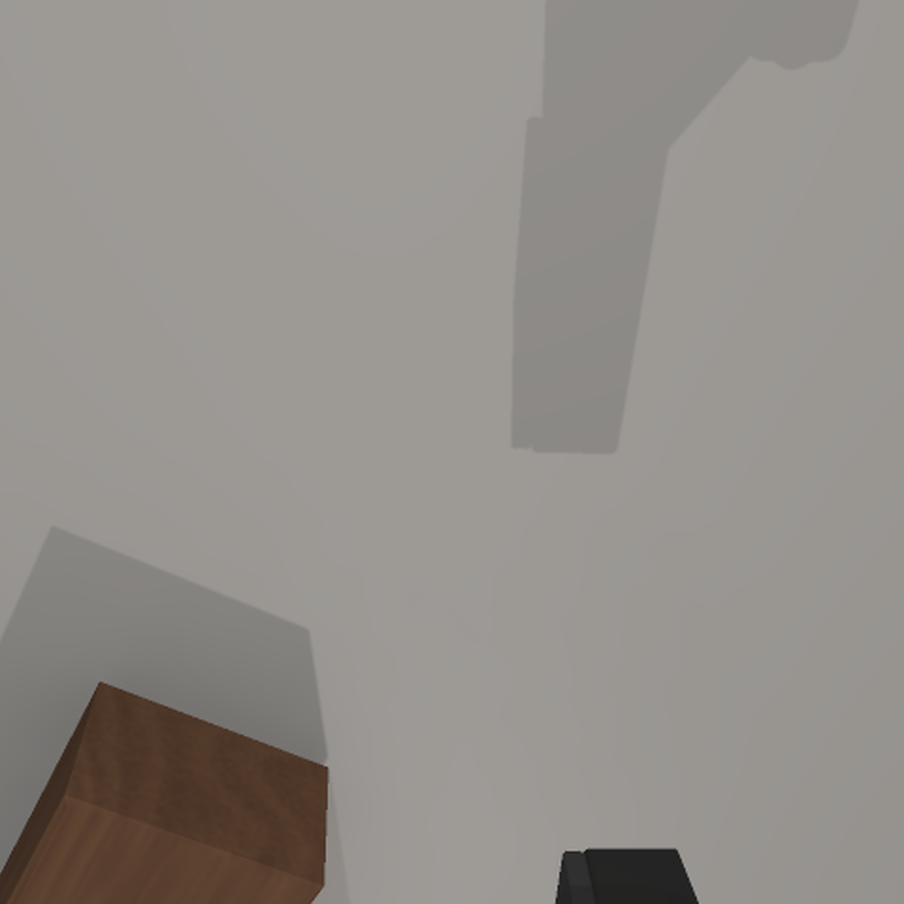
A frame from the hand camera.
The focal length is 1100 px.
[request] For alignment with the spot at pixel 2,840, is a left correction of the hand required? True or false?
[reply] true
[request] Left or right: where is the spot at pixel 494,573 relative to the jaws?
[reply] right
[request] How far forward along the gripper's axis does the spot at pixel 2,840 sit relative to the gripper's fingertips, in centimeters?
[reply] 3.3 centimeters
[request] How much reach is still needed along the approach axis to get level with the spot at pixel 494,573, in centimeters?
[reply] 3.3 centimeters
